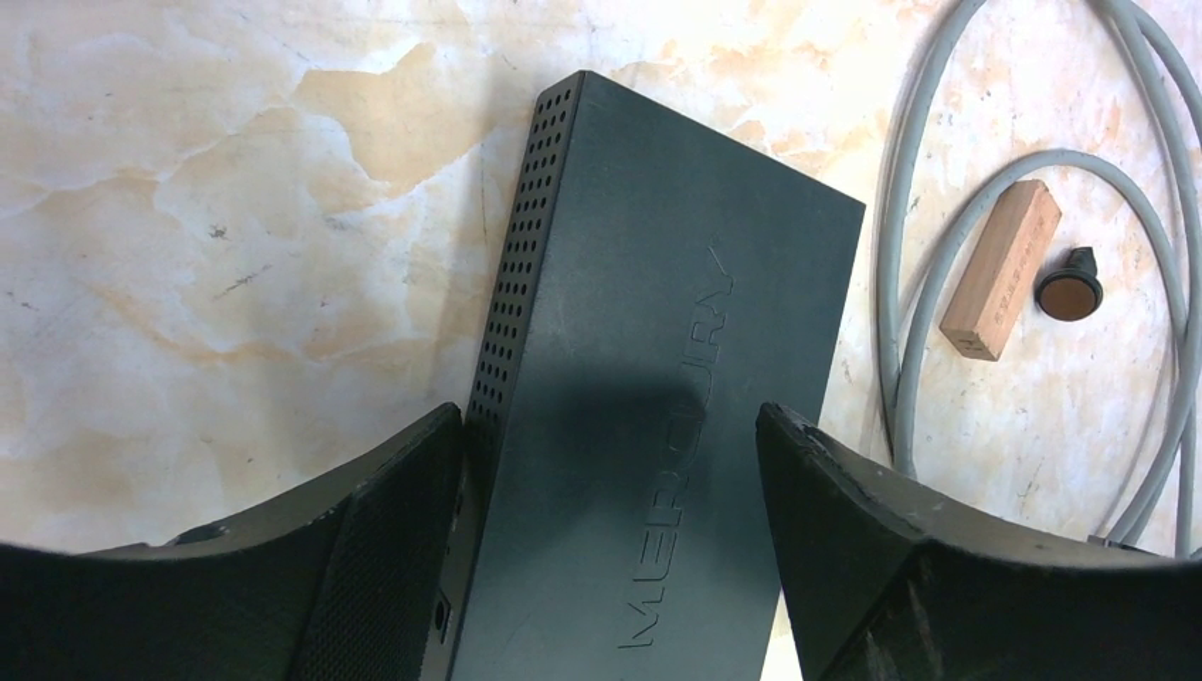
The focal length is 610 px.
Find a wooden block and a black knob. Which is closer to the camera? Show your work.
Wooden block: at (991, 294), depth ≈ 24.4 cm
Black knob: at (1070, 290), depth ≈ 27.6 cm
Depths: 24.4 < 27.6
Closer to the camera: wooden block
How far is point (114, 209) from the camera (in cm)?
11.6
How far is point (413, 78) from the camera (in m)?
0.140
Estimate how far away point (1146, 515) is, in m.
0.376
